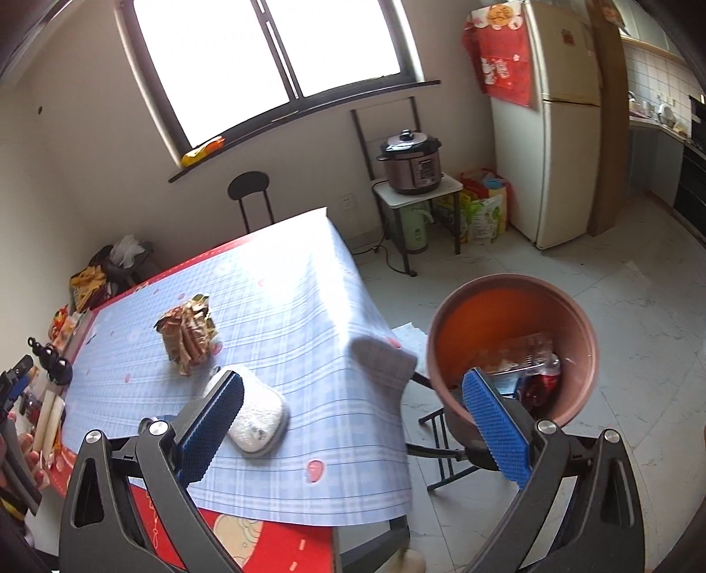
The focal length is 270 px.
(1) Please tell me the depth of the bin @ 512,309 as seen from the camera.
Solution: roughly 403 millimeters
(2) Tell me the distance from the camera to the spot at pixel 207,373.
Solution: roughly 388 millimeters
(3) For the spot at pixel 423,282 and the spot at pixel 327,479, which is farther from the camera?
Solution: the spot at pixel 423,282
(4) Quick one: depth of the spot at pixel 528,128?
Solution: roughly 917 millimeters
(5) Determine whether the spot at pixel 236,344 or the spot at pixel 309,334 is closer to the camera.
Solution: the spot at pixel 309,334
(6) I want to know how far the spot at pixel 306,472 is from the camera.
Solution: roughly 229 millimeters
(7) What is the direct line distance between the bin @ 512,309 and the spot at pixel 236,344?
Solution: roughly 467 millimeters
